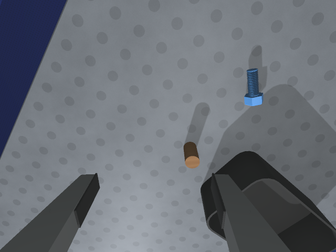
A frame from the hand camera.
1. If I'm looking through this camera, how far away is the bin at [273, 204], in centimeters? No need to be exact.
Around 31 cm.
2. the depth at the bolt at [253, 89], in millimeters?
Around 223 mm.
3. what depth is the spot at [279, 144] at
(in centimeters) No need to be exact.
Around 27 cm.
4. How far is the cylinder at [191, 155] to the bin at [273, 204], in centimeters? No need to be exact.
Around 17 cm.
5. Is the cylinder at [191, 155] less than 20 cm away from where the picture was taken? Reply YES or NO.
NO.
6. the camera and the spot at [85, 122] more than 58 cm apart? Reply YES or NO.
NO.
